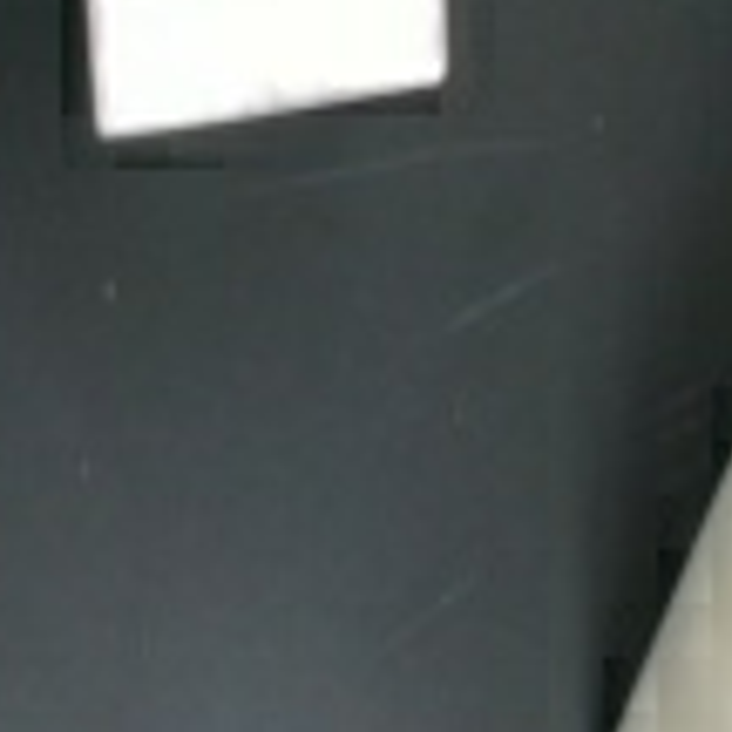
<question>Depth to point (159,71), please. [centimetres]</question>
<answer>The camera is 9.1 centimetres from point (159,71).</answer>
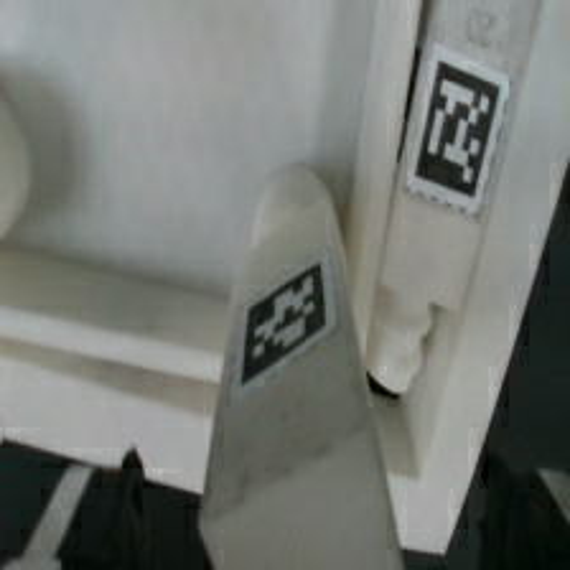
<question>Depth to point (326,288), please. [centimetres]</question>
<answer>The camera is 9.3 centimetres from point (326,288).</answer>
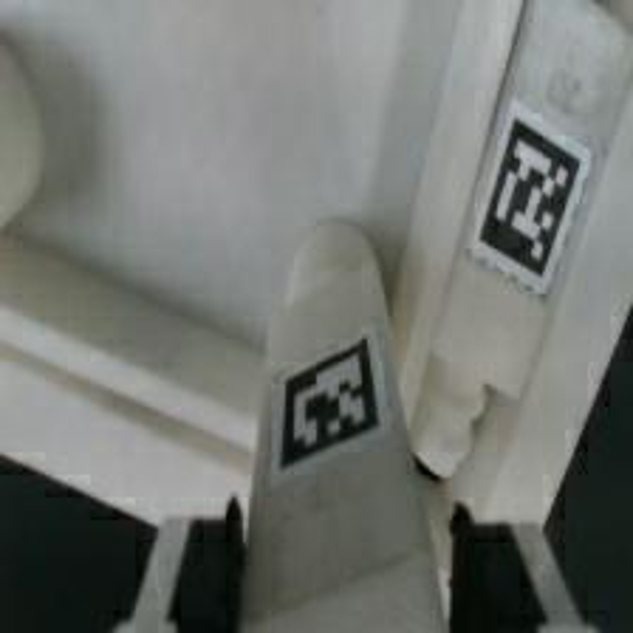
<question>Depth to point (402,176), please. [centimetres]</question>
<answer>The camera is 14.0 centimetres from point (402,176).</answer>
